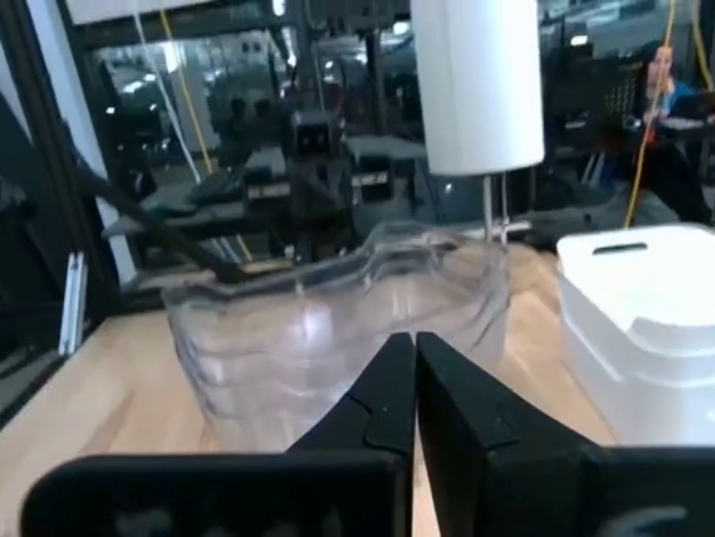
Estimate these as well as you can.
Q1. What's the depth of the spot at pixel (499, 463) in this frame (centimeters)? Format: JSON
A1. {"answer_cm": 5.6}

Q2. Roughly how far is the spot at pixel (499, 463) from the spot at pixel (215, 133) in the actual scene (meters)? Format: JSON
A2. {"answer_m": 3.847}

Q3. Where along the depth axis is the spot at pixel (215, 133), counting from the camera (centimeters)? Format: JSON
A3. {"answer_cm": 360.9}

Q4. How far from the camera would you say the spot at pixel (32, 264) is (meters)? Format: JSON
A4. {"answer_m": 2.547}

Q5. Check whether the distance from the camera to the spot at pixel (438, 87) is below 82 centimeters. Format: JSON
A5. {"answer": true}

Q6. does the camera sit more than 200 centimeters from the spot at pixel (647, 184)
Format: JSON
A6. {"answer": true}

